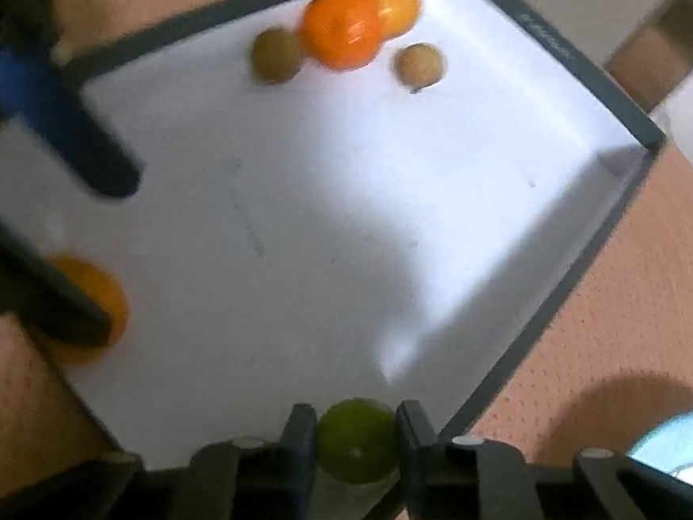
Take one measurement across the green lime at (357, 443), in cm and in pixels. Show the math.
True span ≈ 2.2 cm
Endpoints: (356, 398), (359, 484)
Apparent span = √((359 − 356)² + (484 − 398)²) = 86 px
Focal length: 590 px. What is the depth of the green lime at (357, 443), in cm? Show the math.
Depth = focal length × true span / apparent span = 590 × 2.2 / 86 = 15.1 cm
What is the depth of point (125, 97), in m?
0.221
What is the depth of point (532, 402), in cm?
22.8
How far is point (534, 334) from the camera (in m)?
0.194
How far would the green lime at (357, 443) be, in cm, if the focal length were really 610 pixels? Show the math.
Depth = focal length × true span / apparent span = 610 × 2.2 / 86 = 15.6 cm
